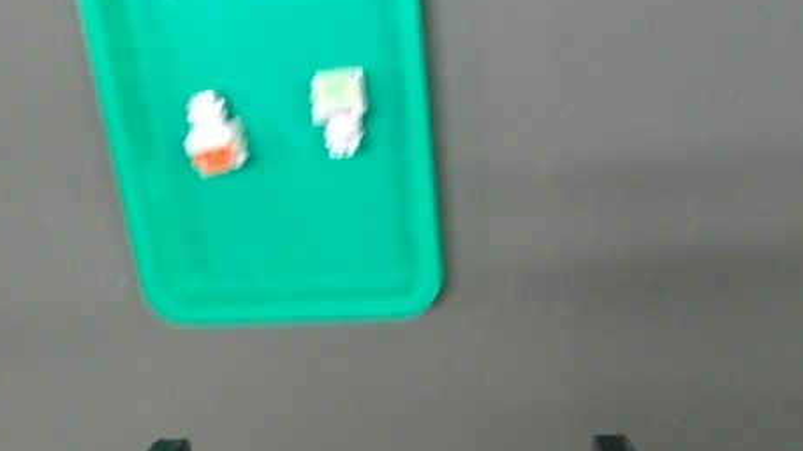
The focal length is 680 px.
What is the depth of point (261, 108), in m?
0.572
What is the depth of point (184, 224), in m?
0.610
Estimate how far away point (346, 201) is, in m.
0.591
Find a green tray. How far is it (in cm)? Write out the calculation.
Position in the image: (235, 4)
Opposite edges: (106, 130), (427, 101)
Apparent span = sqrt((427 - 106)^2 + (130 - 101)^2) = 322 px
Actual span ≈ 26.6 cm
Distance from the camera = focal length * actual span / apparent span = 680 * 26.6 / 322 = 56.2 cm
